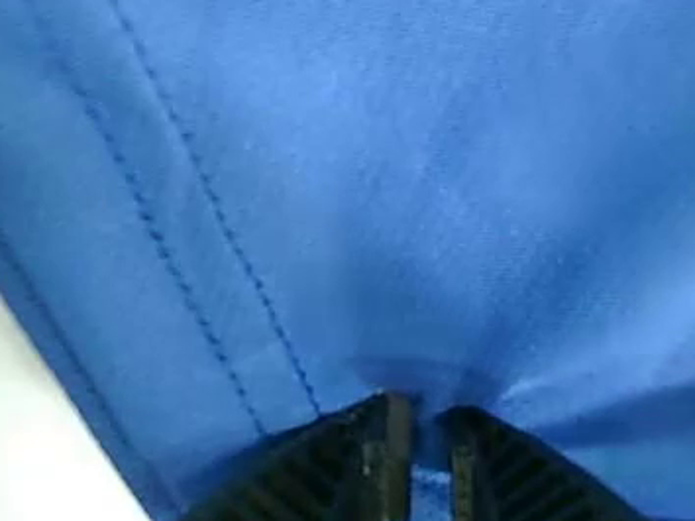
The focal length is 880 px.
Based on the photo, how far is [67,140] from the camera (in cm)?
11.3

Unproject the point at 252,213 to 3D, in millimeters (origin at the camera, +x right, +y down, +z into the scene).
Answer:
(-12, -6, 117)

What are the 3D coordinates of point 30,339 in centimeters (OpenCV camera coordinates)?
(-4.2, 1.1, 12.4)

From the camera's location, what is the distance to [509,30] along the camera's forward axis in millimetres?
110

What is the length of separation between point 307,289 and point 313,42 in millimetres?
33

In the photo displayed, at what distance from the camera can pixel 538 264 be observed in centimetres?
12.3

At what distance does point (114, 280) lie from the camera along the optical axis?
12.0cm

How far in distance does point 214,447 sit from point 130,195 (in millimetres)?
39

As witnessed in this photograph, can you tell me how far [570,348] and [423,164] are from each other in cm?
3.6

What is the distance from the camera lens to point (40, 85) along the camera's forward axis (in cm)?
11.0

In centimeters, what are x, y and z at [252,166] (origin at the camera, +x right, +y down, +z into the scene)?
(-1.2, -1.2, 11.4)

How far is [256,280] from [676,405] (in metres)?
0.07

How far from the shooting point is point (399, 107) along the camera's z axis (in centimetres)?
11.3

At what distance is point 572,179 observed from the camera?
0.389ft

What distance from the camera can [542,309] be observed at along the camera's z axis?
126 millimetres

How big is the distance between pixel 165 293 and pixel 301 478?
0.03 m

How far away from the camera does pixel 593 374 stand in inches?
5.14
